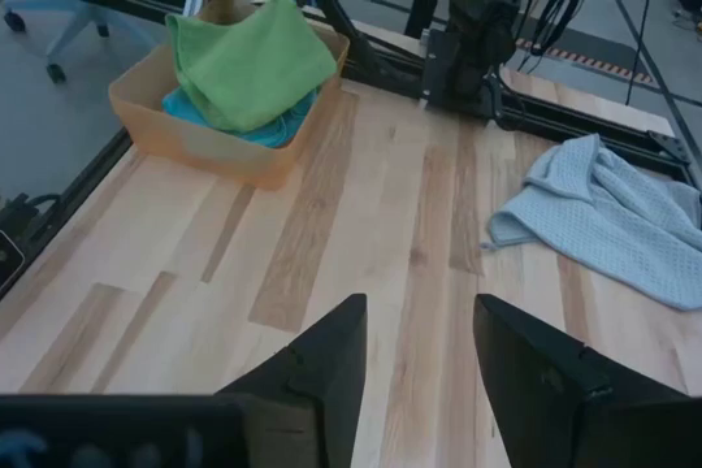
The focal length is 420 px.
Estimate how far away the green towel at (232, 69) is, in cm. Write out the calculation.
Real span ≈ 16.3 cm
Opposite edges: (178, 78), (331, 54)
Apparent span = √((331 − 178)² + (78 − 54)²) = 155 px
Depth = focal length × real span / apparent span = 420 × 16.3 / 155 = 44.2 cm
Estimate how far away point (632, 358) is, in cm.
43.4
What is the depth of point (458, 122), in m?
0.617
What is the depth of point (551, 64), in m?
2.690
